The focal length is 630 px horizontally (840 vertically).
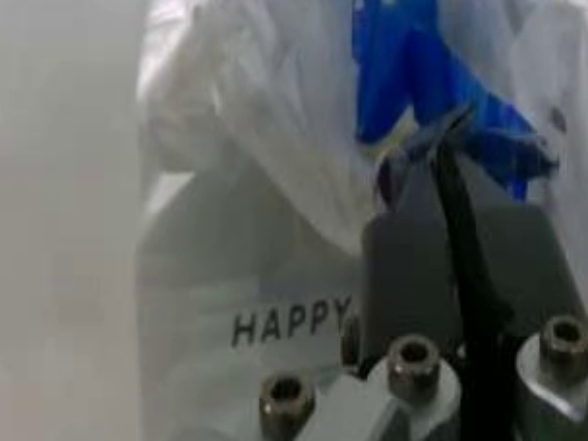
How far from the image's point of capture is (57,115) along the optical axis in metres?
0.58

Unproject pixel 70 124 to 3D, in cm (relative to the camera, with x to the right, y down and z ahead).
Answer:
(-19.2, -6.3, 57.4)

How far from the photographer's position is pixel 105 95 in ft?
1.82

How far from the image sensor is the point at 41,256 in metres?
0.62

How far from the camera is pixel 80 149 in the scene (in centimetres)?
57.6

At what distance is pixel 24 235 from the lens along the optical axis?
62.0 cm

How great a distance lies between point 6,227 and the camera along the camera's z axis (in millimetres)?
625

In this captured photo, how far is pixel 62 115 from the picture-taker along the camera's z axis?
0.57m

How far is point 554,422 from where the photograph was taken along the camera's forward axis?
0.09 m

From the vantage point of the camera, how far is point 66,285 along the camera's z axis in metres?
0.61
